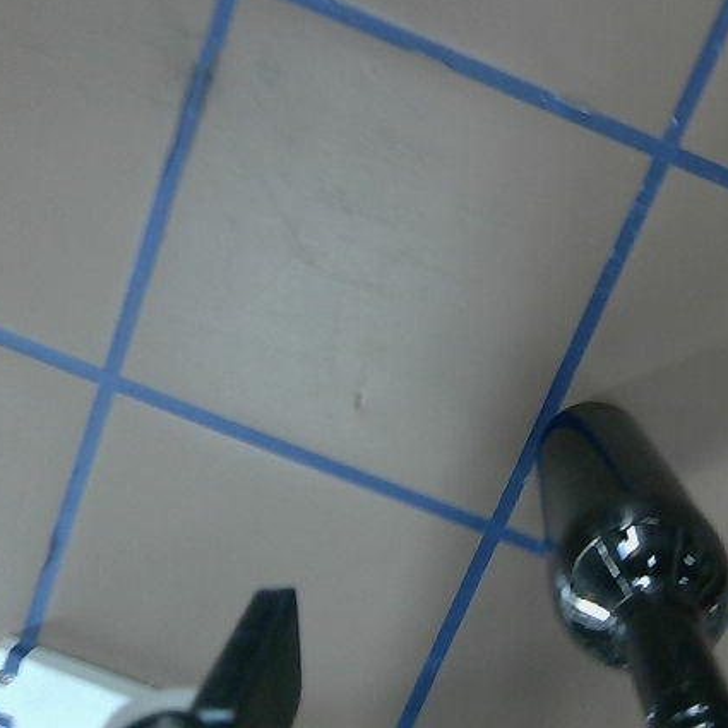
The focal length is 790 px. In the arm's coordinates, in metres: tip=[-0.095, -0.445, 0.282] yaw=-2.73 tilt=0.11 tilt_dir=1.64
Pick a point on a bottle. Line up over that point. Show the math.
Bottle: pixel (638, 564)
Going straight down, the gripper lands at: (515, 313)
Error right in the picture ≈ 0.043 m
Error up in the picture ≈ -0.064 m
Picture right, in the arm's axes = (cos(yaw), sin(yaw)) = (cos(-2.73), sin(-2.73)) = (-0.916, -0.400)
Picture up, in the arm's axes = (-sin(yaw), cos(yaw)) = (0.400, -0.916)
Move = error right × picture right + error up × picture up = 0.043 × (-0.916, -0.400) + (-0.064) × (0.400, -0.916) = (-0.065, 0.041) m
Goal = tip + move = (-0.095, -0.445) + (-0.065, 0.041) = (-0.160, -0.404) m
Length of the move = √((-0.065)² + 0.041²) = 0.077 m
Lined up before the move (within 0.02 m)? 0.077 ≥ 0.02, so no
